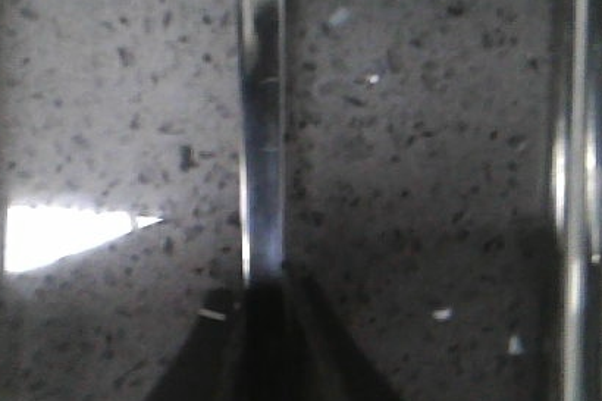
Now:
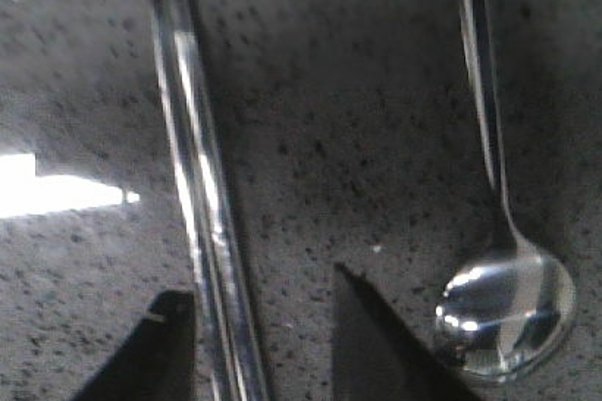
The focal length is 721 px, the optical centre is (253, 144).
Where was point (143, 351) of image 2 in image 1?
on the gripper
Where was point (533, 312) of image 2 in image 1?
out of view
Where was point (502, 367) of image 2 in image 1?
out of view
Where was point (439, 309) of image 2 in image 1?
out of view
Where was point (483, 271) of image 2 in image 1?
out of view
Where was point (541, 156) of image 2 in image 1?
out of view
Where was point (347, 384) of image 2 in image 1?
on the gripper
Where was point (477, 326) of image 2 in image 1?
out of view
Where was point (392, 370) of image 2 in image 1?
on the gripper
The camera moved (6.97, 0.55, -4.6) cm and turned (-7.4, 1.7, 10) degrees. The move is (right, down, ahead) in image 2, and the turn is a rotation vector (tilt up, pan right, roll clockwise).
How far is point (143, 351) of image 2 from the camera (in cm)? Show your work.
Match in image 1: it moves with the camera, so can't triangulate
Depth ~ 9.2 cm
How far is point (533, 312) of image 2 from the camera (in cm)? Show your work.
Match in image 1: out of view, so can't triangulate
Depth ~ 18.9 cm
